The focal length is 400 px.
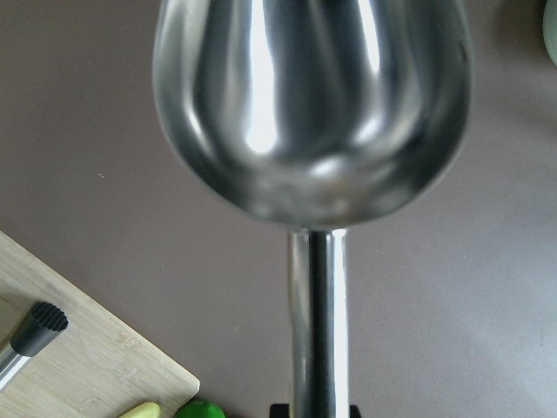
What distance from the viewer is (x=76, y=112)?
1.097 ft

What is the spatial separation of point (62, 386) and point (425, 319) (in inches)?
14.29

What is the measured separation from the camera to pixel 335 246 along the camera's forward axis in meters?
0.077

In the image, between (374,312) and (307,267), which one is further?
(374,312)

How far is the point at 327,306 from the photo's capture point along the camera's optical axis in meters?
0.074

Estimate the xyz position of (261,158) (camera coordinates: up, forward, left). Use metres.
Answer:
(0.012, 0.100, 0.004)

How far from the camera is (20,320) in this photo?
34.4 cm

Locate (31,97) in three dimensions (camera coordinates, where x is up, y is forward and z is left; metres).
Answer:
(0.090, 0.327, 0.202)

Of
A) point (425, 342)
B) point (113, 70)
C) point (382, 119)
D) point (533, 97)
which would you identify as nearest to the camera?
point (382, 119)

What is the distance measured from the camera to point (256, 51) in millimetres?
95

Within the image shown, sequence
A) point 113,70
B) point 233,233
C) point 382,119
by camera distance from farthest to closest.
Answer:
1. point 233,233
2. point 113,70
3. point 382,119

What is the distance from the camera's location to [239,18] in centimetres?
9.4

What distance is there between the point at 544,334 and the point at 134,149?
0.491m

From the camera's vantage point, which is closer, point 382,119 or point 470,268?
point 382,119

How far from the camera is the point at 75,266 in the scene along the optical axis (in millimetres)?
360

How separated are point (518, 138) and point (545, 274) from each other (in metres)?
0.160

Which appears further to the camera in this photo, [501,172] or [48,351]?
[501,172]

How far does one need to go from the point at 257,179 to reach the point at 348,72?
3.4cm

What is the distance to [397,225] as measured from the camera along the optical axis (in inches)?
15.95

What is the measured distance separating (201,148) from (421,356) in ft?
1.385

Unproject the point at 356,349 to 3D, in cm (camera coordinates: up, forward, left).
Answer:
(-15.1, 42.7, -8.1)

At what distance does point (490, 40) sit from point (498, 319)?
29.6cm

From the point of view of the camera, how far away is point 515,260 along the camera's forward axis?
0.439 metres
